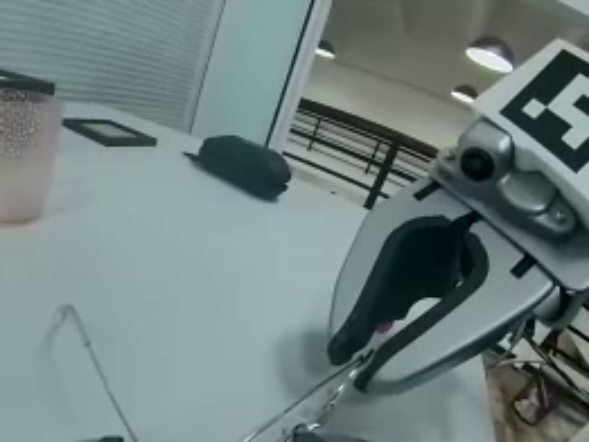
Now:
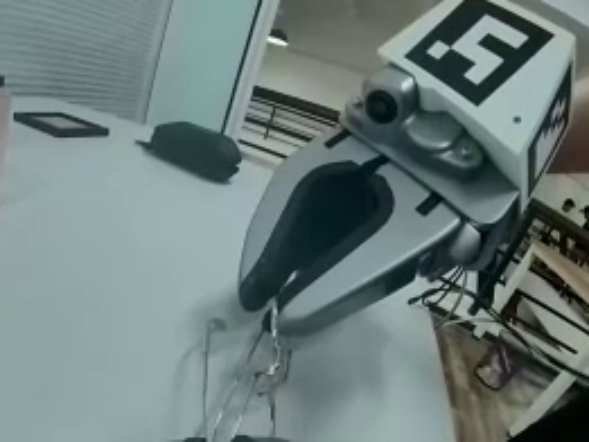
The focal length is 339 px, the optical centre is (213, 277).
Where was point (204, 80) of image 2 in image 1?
[251, 90]
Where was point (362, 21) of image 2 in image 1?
[410, 35]
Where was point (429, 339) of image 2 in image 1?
[482, 376]
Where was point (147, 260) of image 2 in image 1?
[196, 282]
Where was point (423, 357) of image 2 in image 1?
[480, 398]
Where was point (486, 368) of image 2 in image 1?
[523, 402]
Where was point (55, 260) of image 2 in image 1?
[102, 278]
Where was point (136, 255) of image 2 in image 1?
[185, 277]
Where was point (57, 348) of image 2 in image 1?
[103, 377]
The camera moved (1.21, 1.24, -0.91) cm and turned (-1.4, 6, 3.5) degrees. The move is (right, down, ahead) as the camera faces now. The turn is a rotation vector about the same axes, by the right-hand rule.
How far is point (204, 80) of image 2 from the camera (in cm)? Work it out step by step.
In image 1: (251, 90)
Lens distortion: too large to triangulate
Estimated depth ~ 175.3 cm
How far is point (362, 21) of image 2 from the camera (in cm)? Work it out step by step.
In image 1: (410, 35)
Lens distortion: too large to triangulate
Estimated depth ~ 374.4 cm
